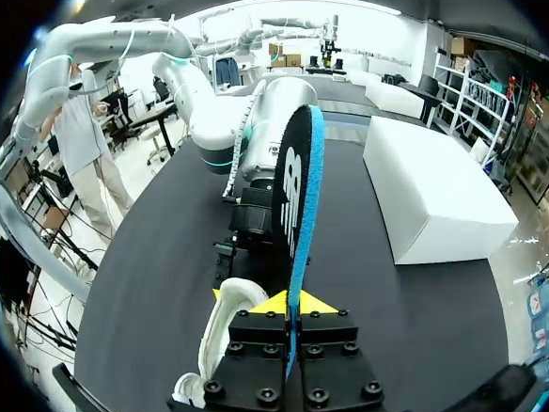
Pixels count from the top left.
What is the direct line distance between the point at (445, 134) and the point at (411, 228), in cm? 441.8 cm
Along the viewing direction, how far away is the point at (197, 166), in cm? 58.7 cm
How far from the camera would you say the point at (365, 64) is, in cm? 267.0 cm
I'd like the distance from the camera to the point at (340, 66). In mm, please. 2750 mm
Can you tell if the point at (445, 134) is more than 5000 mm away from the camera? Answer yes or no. no
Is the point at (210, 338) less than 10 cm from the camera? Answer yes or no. no
